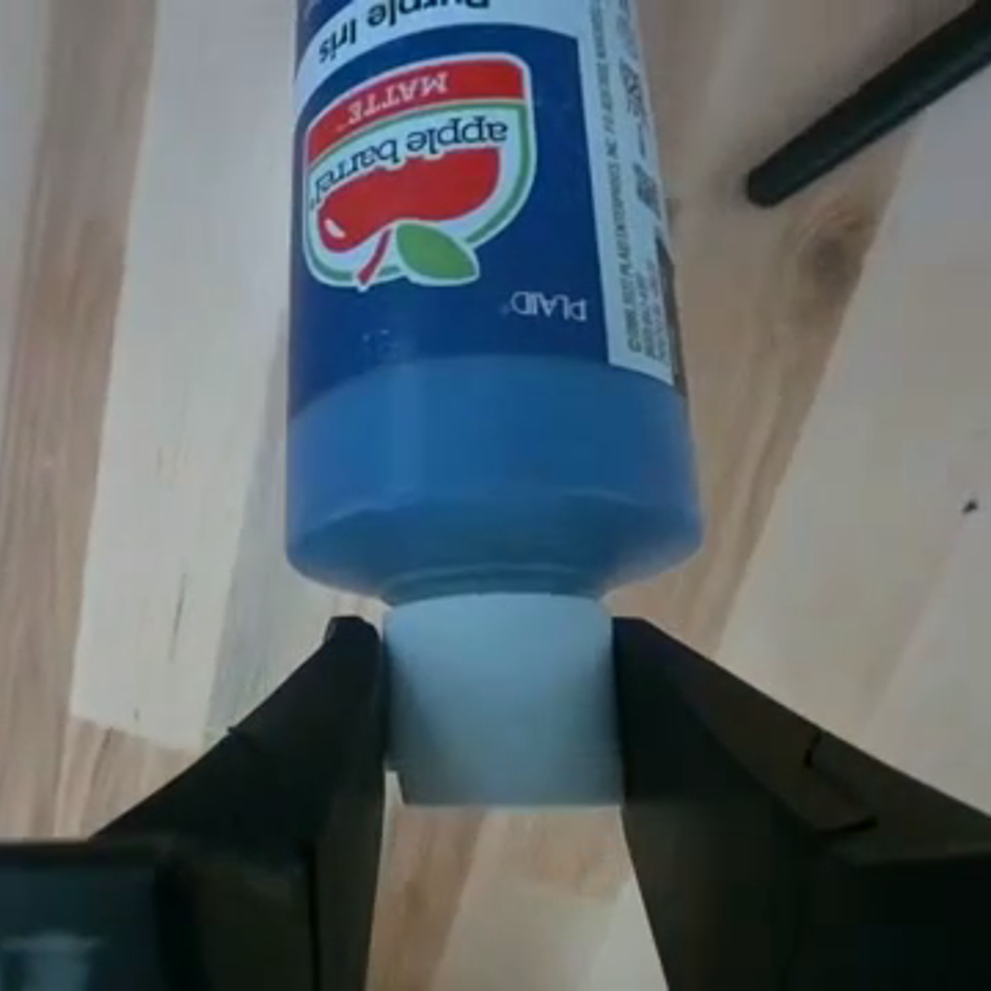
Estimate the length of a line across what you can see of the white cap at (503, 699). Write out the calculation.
Actual span ≈ 2.0 cm
Edges: (503, 595), (503, 805)
Span in the image = 805 − 595 = 210 px
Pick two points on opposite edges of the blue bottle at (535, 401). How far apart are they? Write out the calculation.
Actual span ≈ 4.1 cm
Edges: (290, 401), (684, 401)
Span in the image = 684 − 290 = 394 px
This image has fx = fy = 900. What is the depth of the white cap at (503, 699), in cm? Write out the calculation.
Distance = focal length × actual span ÷ span in the image = 900 × 2.0 ÷ 210 = 8.6 cm
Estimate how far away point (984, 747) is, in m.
0.225
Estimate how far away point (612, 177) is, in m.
0.096
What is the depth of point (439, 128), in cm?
9.4
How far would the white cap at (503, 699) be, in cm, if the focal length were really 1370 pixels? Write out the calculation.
Distance = focal length × actual span ÷ span in the image = 1370 × 2.0 ÷ 210 = 13.0 cm
